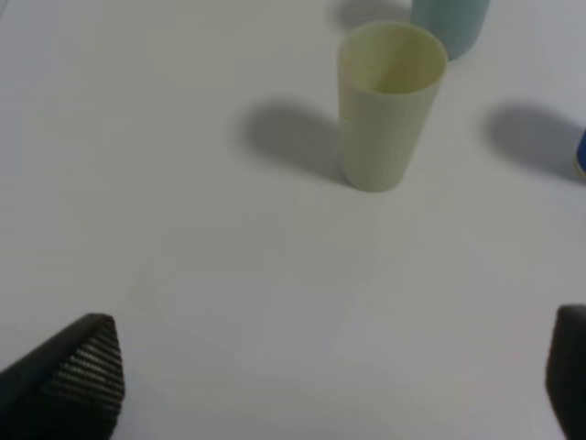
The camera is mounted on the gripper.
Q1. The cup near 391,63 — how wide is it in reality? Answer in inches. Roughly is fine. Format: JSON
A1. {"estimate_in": 2}

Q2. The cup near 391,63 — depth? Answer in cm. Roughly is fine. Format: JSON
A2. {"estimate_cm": 33}

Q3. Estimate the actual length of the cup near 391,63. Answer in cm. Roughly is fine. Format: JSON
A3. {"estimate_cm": 10}

